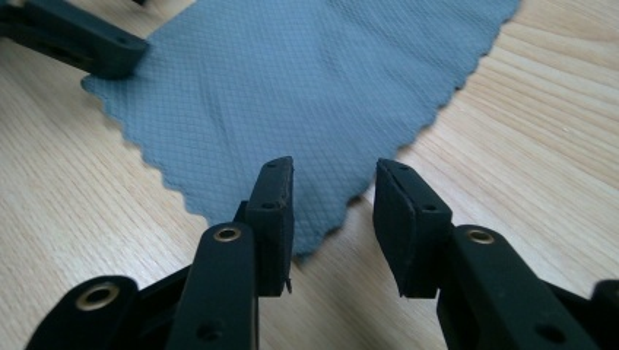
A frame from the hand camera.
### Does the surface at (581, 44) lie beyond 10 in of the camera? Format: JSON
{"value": false}

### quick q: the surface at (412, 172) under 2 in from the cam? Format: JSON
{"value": false}

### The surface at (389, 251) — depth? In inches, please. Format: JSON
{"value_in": 3.3}

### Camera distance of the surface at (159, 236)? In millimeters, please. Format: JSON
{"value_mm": 109}

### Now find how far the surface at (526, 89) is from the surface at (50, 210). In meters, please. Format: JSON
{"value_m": 0.195}

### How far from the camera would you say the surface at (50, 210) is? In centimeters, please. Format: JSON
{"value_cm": 11.4}

